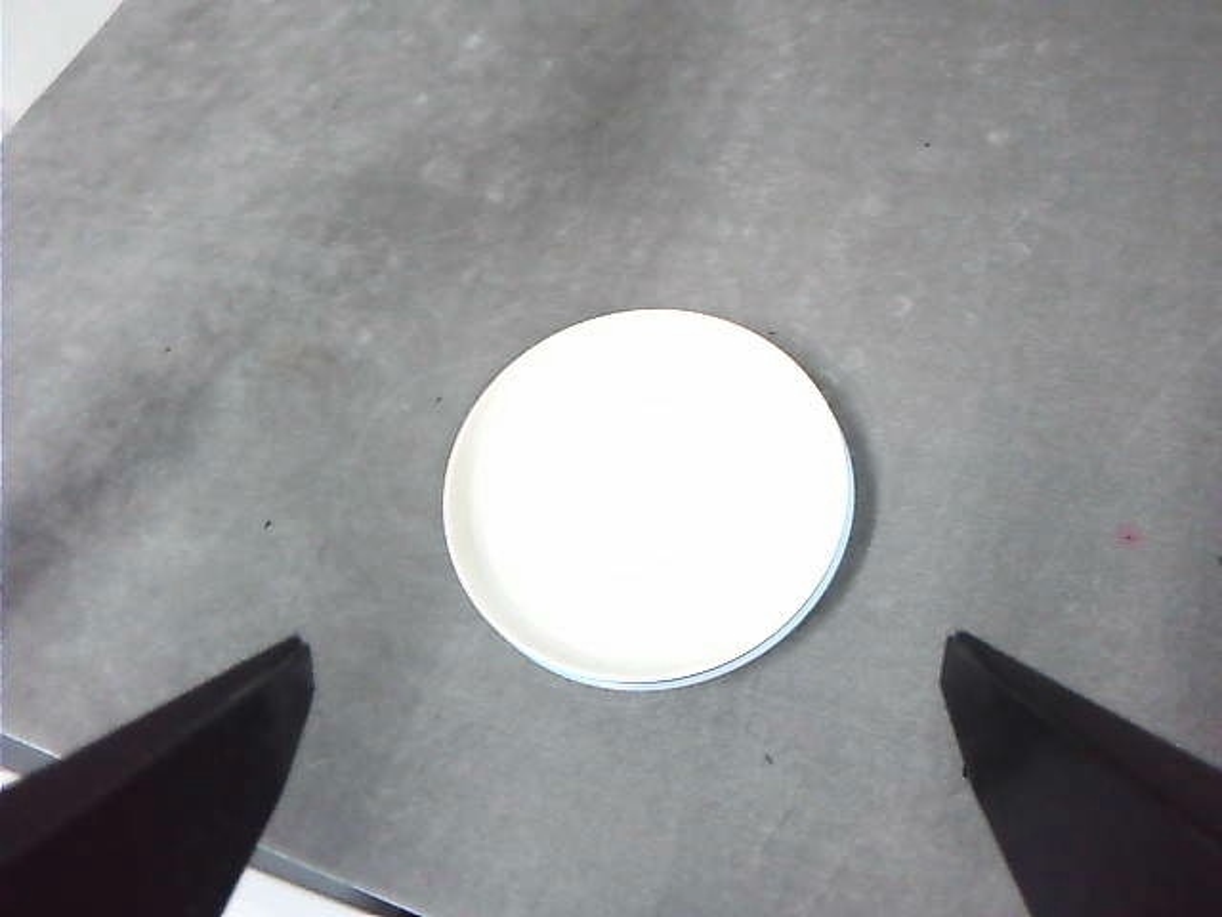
Q1. Find the white plate and give the pixel.
A1. (x=648, y=495)

